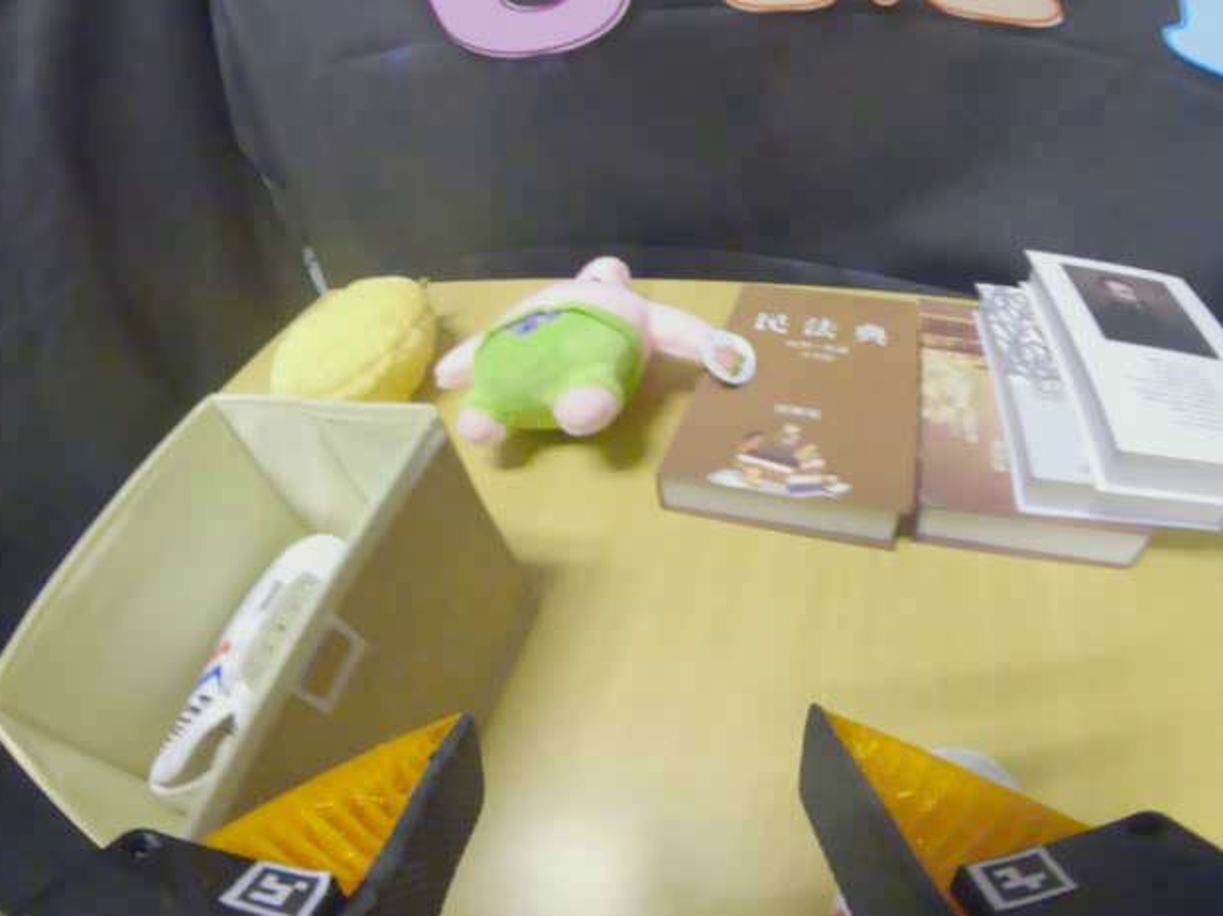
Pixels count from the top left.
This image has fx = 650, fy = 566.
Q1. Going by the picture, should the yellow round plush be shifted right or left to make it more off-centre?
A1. Left.

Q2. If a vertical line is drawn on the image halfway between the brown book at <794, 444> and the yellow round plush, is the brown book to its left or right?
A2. Right.

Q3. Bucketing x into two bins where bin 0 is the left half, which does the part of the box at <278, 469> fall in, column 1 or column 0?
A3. Column 0.

